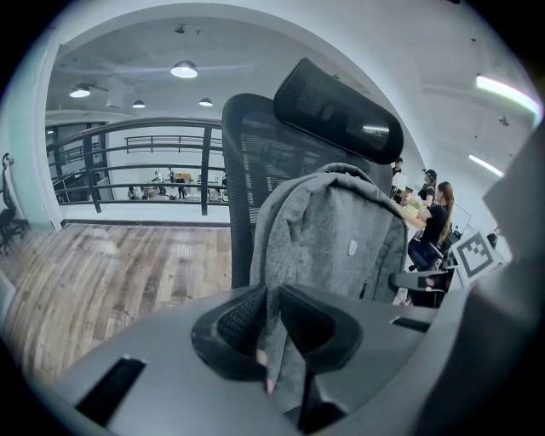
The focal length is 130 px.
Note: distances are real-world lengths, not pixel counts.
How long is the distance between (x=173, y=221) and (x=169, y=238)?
189mm

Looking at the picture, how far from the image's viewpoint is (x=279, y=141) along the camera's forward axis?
0.733ft

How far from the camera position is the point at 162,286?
24.95 inches

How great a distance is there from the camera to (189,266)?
2.756ft

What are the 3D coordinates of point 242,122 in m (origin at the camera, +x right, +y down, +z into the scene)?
(-0.054, -0.177, 0.198)

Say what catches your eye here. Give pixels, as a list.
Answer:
- railing (128, 162)
- mesh backrest (256, 170)

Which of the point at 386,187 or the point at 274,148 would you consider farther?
the point at 386,187

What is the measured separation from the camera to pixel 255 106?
203 mm

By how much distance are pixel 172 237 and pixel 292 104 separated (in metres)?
1.333

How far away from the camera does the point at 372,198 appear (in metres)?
0.157

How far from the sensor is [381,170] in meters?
0.318

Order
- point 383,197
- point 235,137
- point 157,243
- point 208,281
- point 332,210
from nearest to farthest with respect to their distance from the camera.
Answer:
point 332,210, point 383,197, point 235,137, point 208,281, point 157,243

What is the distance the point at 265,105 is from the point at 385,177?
40.7cm

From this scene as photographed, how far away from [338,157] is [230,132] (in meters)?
0.250

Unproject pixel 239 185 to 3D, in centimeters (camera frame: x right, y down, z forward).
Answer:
(-5.4, -5.7, 20.6)

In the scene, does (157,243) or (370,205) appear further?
(157,243)

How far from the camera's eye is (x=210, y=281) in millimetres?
794

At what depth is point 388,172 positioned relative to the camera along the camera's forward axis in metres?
0.327
